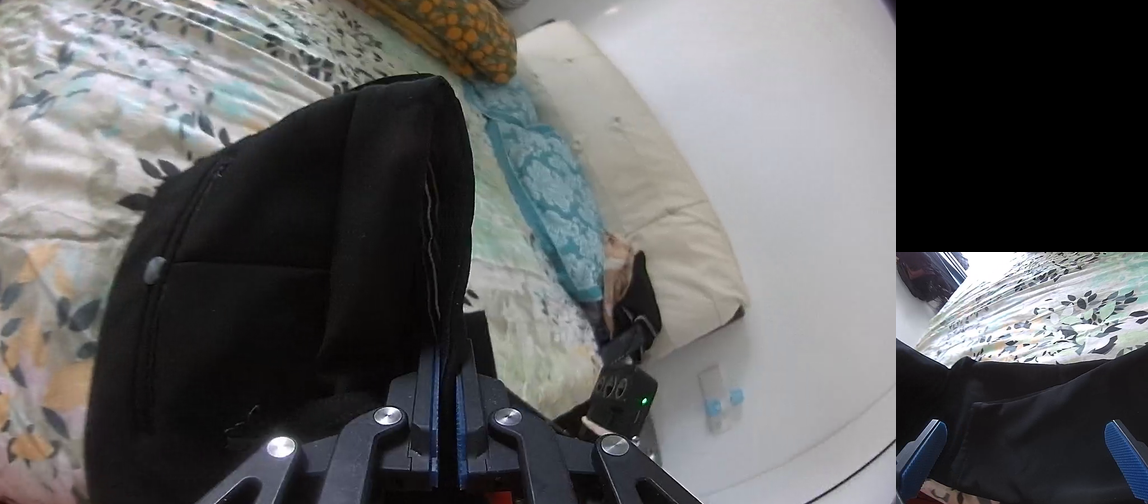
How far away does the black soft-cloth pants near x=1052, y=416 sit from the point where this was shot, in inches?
8.1

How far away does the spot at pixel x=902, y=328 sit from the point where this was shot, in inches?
79.7

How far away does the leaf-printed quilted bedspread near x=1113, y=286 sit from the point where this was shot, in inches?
13.7

